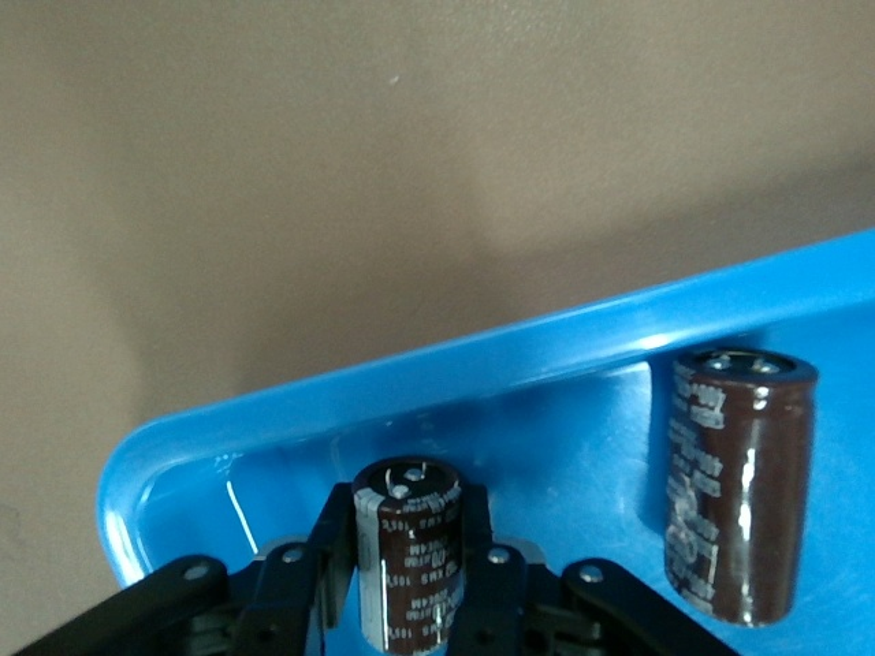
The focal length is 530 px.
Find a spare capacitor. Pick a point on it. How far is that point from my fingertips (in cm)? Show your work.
Where the fingertips would meet: at (408, 534), depth ≈ 16.4 cm
Spare capacitor: at (740, 479), depth ≈ 12.0 cm
Forward = object depth − fingertip depth = 12.0 − 16.4 = -4.4 cm
Right of the fingertips ≈ 7.9 cm
Down from the fingertips ≈ -2.9 cm
Total distance = √(forward² + right² + down²) = √((-4.4)² + 7.9² + (-2.9)²) = 9.5 cm
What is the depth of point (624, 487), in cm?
15.1
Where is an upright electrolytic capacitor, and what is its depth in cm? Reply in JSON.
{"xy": [405, 548], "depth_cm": 13.0}
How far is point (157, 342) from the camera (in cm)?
16.6
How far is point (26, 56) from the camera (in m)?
0.150
